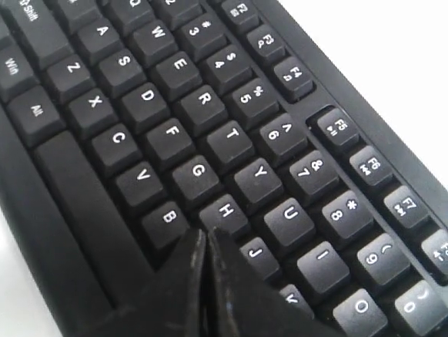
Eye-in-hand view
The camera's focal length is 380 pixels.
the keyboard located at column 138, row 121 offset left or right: 2.6 cm left
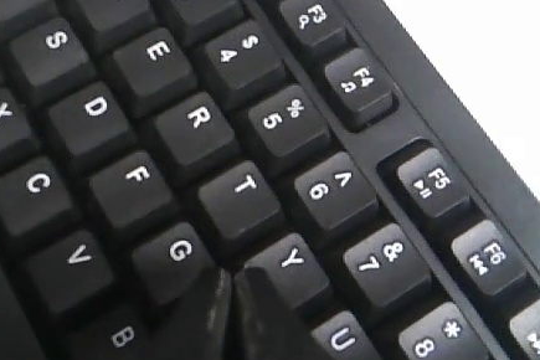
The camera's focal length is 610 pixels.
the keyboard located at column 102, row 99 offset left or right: 2.8 cm left
